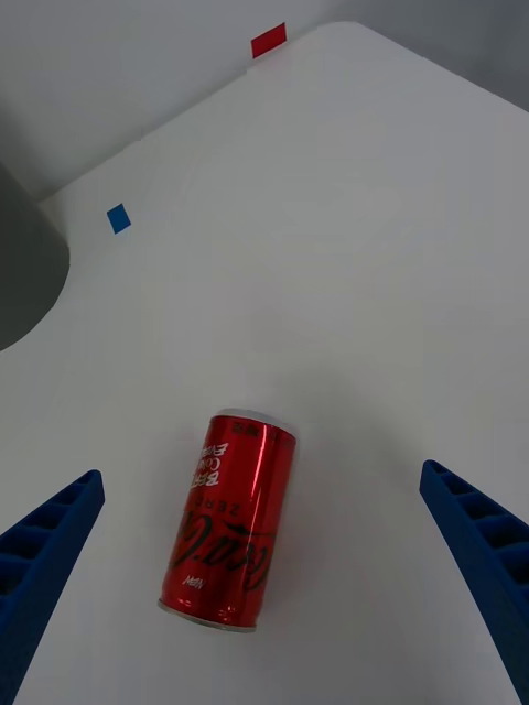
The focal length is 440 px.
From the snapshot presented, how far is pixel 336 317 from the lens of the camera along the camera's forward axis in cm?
30.8

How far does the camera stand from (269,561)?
0.22m

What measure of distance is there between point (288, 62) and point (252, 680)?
1.811ft

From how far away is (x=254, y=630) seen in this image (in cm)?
21.2

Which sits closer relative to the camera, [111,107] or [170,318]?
[170,318]

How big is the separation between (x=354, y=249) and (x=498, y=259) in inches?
3.92

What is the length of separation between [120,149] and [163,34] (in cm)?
12.3

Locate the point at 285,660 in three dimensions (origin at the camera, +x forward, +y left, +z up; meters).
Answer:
(0.223, -0.014, -0.159)

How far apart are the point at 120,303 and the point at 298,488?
0.724 ft

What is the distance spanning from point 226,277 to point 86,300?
133mm

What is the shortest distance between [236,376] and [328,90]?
316mm

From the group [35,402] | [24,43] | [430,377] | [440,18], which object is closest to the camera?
[430,377]

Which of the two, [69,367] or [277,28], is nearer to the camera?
[69,367]

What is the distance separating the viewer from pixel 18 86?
0.40 meters

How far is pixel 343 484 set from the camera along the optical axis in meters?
0.26

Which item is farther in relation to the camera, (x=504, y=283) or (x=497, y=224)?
(x=497, y=224)

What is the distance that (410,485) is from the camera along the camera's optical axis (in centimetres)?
24.5

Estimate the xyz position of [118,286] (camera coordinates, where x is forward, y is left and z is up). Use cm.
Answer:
(38.3, 12.5, 6.1)

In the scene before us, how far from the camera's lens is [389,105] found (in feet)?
1.29

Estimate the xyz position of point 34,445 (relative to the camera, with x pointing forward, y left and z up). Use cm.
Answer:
(33.0, 17.3, -6.9)

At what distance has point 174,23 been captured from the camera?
425 mm

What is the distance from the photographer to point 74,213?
1.486ft

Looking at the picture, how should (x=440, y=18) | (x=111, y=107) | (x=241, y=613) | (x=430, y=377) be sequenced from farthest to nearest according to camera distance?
(x=440, y=18) → (x=111, y=107) → (x=430, y=377) → (x=241, y=613)
